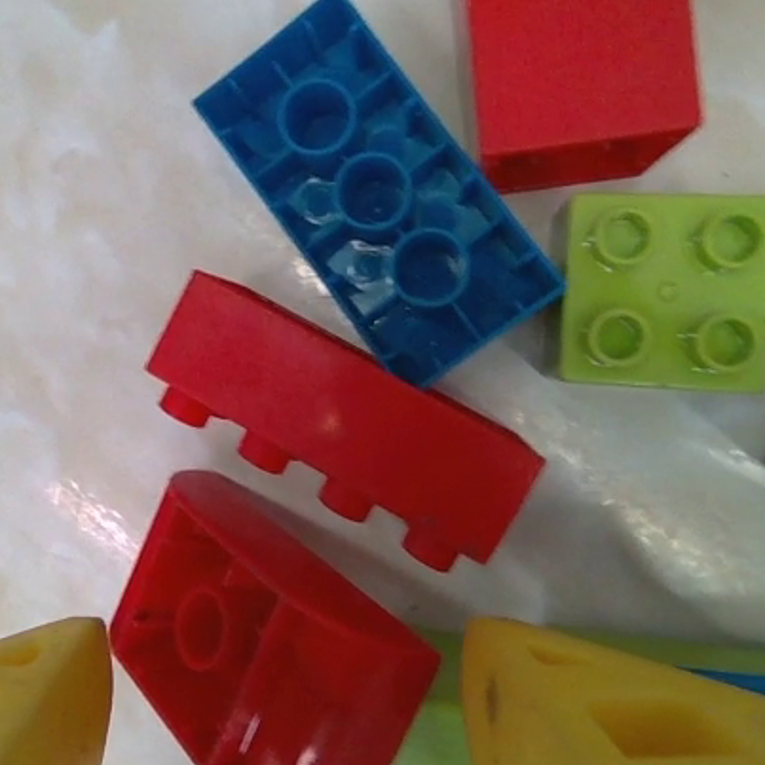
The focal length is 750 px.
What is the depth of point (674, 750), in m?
0.071
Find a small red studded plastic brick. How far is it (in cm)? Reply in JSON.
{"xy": [274, 669], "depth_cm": 10.6}
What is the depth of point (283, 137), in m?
0.126
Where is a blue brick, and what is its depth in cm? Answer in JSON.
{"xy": [422, 255], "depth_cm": 12.7}
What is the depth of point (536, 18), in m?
0.111
